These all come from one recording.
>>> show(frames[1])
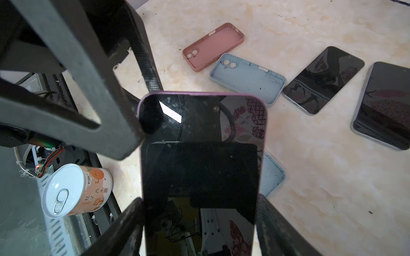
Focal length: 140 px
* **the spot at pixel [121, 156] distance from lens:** 6.1 centimeters.
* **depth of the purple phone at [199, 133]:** 7.8 centimeters.
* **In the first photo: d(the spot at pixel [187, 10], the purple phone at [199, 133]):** 48.6 centimeters.
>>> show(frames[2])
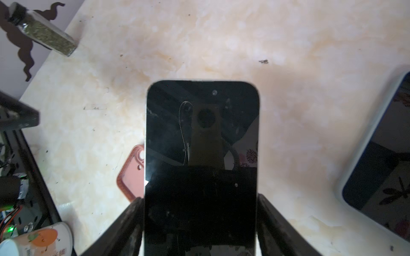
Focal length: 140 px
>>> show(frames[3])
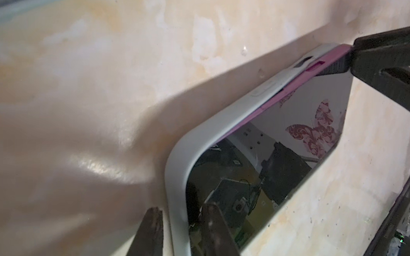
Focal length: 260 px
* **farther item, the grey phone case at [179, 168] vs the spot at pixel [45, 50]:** The grey phone case at [179, 168].
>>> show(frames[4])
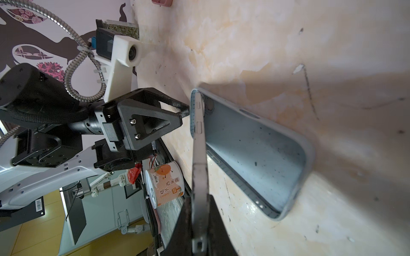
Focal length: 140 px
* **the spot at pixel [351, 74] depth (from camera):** 7.3 centimeters.
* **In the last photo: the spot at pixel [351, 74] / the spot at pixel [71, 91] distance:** 29.0 centimeters.
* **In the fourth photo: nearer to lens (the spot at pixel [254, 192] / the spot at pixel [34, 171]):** The spot at pixel [254, 192].
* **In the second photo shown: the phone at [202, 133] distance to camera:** 8.8 centimeters.
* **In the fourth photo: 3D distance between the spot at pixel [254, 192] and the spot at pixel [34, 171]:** 35.4 centimeters.
